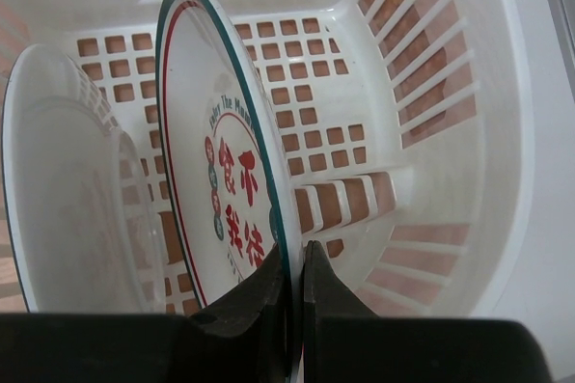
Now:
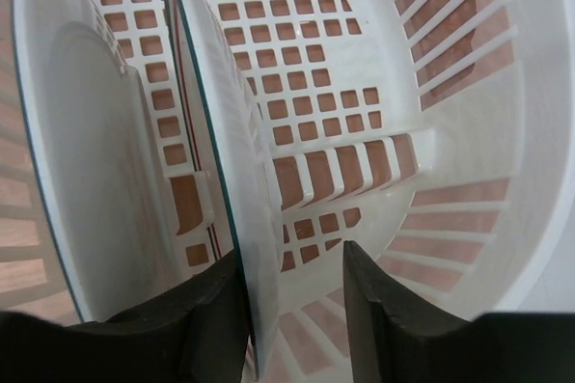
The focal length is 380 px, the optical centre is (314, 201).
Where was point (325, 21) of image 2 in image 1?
[314, 63]
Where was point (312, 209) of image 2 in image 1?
hidden
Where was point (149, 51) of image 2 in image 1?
[149, 94]
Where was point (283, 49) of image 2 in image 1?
[272, 90]
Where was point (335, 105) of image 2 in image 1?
[321, 142]
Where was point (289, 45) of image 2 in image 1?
[279, 86]
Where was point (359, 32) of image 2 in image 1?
[346, 72]
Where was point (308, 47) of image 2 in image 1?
[296, 87]
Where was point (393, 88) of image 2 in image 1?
[377, 125]
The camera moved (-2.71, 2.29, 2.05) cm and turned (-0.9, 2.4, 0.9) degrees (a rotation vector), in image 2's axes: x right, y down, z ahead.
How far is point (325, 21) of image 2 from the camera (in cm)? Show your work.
Match in image 1: (314, 63)
Lens distortion: small
With the camera's turn undone = (314, 63) rotated by (0.9, -2.4, -0.9) degrees = (296, 56)
Shift in y = 56 - 21 = 35 px
Pixels from centre = 56 - 201 = -145 px
Depth = (focal length · move down - pixels from centre · move ahead) / shift = (380 · 2.29 - (-145) · 2.05) / 35 = (870.2 - (-297.25)) / 35 = 1167.45 / 35 = 33.4 cm
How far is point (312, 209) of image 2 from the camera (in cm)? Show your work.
Match in image 1: hidden, so can't triangulate
Estimated depth ≈ 31.7 cm
